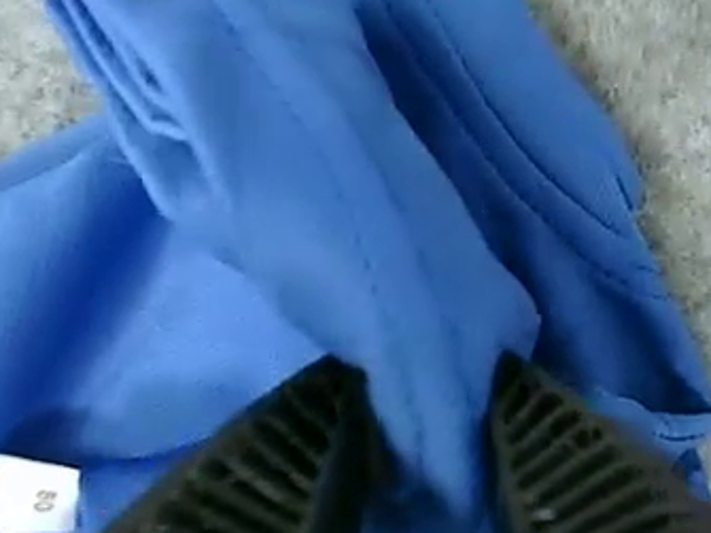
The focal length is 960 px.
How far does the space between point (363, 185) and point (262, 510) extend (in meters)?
0.043

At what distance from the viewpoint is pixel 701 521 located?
88 mm

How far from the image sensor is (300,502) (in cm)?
10.0

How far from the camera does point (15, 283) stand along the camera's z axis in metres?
0.169

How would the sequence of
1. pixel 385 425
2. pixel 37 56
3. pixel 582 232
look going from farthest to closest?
1. pixel 37 56
2. pixel 582 232
3. pixel 385 425

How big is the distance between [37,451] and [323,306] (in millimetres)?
76

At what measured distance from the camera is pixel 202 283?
16.9 cm

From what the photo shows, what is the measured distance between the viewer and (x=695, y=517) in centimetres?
8.9

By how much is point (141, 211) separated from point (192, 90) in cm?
5.4

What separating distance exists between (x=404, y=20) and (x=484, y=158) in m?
0.028

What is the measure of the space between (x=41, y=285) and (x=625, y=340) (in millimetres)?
101

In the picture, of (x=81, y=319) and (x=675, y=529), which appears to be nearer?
(x=675, y=529)

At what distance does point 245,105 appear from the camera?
121 millimetres

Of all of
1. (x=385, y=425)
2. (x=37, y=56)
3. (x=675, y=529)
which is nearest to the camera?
(x=675, y=529)

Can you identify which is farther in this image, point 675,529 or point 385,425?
point 385,425

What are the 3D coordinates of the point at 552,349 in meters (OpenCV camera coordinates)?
(0.035, 0.015, 0.170)

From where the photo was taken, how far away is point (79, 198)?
16.8 cm

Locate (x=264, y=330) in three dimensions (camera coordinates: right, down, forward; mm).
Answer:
(-15, 11, 166)

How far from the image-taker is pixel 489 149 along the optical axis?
16.9 centimetres

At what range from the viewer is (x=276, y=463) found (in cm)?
10.4

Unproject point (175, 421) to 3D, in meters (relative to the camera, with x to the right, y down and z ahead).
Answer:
(-0.030, 0.026, 0.171)

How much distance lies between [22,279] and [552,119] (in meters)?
0.095

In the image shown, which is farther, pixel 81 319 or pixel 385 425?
pixel 81 319
